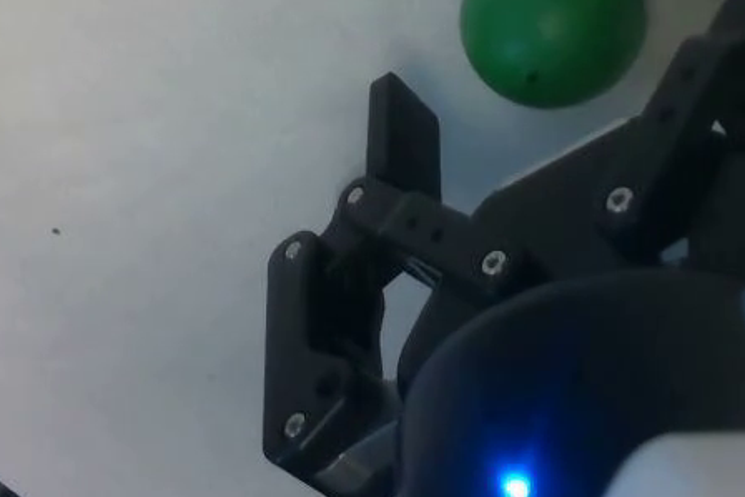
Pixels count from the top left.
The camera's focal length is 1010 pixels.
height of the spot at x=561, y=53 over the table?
Approx. 0.040 m
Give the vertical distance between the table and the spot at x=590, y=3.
Approx. 0.033 m
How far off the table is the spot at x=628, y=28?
Approx. 0.030 m
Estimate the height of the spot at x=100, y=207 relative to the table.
Approx. 0.000 m
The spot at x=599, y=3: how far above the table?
Approx. 0.032 m
